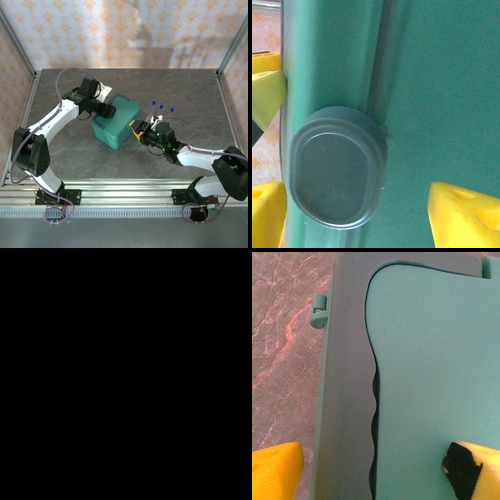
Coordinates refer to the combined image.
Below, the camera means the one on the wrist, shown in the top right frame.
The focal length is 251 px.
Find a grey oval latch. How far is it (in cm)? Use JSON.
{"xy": [338, 166], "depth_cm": 8.7}
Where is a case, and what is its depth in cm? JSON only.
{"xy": [470, 76], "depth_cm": 11.1}
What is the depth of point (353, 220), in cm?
9.3
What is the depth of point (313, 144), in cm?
8.6
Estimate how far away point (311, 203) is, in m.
0.094
